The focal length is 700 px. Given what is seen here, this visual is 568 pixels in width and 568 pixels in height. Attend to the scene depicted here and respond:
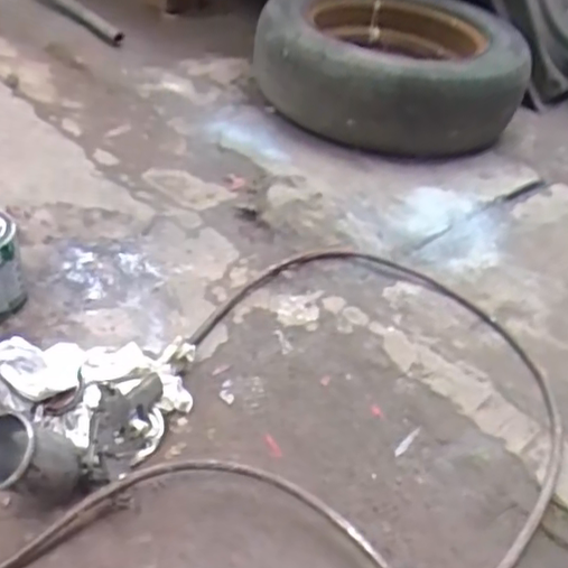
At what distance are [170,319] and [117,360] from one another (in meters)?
0.12

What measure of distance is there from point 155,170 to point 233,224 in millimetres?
235

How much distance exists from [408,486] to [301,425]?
0.15 metres

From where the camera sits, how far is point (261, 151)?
1392 millimetres

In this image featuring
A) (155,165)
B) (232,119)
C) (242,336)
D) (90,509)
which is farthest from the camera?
(232,119)

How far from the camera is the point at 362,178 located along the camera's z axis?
1.35 meters

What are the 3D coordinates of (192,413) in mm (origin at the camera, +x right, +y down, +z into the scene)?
(-119, 168, 897)

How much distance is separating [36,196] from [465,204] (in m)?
0.79

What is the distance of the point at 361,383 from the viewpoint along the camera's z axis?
0.97 meters

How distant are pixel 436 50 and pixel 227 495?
1.20 metres

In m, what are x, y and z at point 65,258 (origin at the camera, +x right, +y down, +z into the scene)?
(-0.343, -0.040, 1.088)

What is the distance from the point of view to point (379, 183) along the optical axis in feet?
4.41

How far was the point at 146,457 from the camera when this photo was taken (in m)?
0.84

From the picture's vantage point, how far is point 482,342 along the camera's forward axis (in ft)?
3.45

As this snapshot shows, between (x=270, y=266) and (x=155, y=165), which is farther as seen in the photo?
(x=155, y=165)

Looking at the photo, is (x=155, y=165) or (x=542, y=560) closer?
(x=542, y=560)

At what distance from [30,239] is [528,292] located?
2.642 ft

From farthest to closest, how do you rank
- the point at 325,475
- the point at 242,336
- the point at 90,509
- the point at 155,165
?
the point at 155,165
the point at 242,336
the point at 325,475
the point at 90,509

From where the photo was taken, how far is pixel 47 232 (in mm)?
1144

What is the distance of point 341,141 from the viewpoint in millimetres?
1462

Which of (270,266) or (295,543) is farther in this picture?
(270,266)

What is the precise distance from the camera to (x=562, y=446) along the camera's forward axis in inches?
36.06

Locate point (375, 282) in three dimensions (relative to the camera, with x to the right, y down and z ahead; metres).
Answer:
(0.146, -0.002, 1.119)
